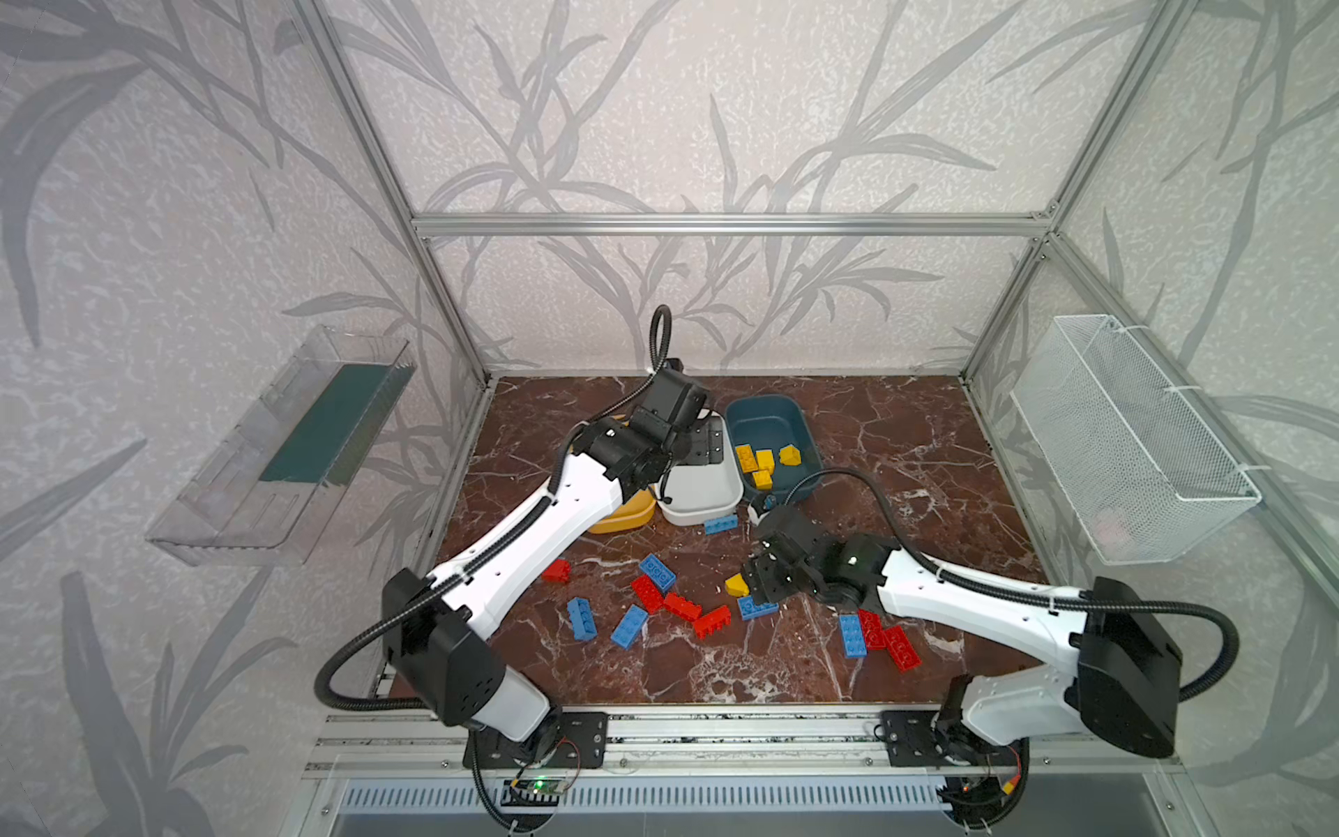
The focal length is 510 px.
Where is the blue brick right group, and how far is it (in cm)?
(852, 632), 83.9 cm
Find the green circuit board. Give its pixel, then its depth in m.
(543, 791), 0.712 m
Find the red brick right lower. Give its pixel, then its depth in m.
(904, 654), 0.813 m
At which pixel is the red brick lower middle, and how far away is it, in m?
(711, 623), 0.839 m
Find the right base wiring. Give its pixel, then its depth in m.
(987, 797), 0.717 m
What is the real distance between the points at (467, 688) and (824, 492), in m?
0.744
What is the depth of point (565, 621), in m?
0.862
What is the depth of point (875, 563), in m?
0.567
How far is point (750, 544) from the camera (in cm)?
95.6
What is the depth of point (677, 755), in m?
0.740
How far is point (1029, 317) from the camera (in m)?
1.063
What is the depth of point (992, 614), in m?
0.476
